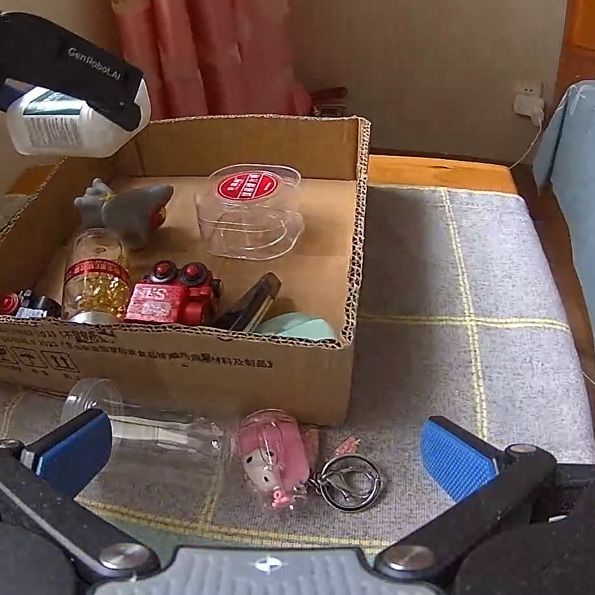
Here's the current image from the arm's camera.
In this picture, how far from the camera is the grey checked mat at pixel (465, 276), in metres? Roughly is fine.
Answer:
Estimated at 0.34 metres.
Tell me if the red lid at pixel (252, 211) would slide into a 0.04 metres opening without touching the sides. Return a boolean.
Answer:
false
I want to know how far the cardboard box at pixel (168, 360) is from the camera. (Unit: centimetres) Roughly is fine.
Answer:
Around 24 centimetres.
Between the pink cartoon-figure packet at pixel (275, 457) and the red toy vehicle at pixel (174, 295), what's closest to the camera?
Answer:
That's the pink cartoon-figure packet.
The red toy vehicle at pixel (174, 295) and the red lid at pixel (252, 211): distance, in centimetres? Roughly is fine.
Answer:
That's roughly 9 centimetres.
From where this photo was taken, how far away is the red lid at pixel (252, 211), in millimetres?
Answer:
The depth is 332 millimetres.
